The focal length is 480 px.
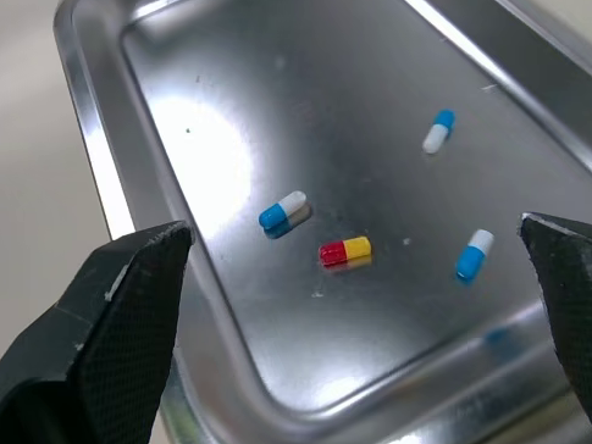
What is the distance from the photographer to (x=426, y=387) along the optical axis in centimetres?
15.2

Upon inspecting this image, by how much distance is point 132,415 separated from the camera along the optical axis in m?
0.07

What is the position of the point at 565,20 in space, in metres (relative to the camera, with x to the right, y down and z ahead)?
(0.134, -0.100, 0.226)

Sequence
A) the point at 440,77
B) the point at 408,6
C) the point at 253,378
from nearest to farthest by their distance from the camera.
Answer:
1. the point at 253,378
2. the point at 440,77
3. the point at 408,6

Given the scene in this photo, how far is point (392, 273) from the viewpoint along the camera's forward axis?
0.582ft

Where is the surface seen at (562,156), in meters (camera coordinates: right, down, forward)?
(0.109, -0.027, 0.190)

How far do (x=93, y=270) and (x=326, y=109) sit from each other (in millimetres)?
169

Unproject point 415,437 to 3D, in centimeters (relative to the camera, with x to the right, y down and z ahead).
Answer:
(3.3, 5.9, 13.0)

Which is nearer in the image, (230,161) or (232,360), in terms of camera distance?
(232,360)

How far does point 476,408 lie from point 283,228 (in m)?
0.10

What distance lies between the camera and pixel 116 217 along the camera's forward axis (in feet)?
0.60

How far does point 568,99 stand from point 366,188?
0.304 feet

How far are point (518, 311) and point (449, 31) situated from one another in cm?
15.0

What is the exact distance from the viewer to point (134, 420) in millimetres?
73

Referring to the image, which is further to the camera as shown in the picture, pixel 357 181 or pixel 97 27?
pixel 97 27

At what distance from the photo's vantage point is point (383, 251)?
0.18 metres

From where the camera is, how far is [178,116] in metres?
0.24

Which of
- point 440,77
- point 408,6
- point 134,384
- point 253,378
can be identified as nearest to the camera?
point 134,384

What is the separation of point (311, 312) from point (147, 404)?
102mm

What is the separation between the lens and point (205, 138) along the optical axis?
0.23 metres

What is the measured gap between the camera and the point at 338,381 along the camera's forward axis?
0.16 metres

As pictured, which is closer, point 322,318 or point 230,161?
point 322,318

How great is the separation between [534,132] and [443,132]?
0.04 metres
